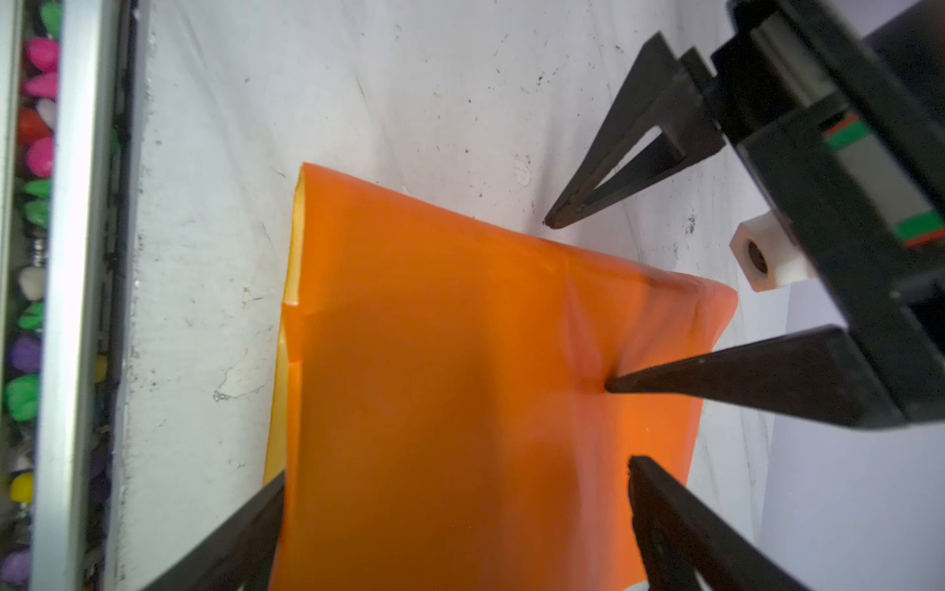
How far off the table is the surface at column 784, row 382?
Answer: 13.6 centimetres
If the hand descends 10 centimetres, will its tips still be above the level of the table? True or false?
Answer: false
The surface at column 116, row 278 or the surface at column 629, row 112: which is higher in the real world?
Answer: the surface at column 629, row 112
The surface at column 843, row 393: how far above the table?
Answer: 14.6 centimetres
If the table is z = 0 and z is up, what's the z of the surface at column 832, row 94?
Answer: 13.9 centimetres
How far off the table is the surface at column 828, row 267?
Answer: 14.2 centimetres
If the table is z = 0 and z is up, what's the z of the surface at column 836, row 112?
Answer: 14.0 centimetres
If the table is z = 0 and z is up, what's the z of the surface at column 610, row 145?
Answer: 7.9 centimetres
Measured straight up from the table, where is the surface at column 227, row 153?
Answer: 0.0 centimetres
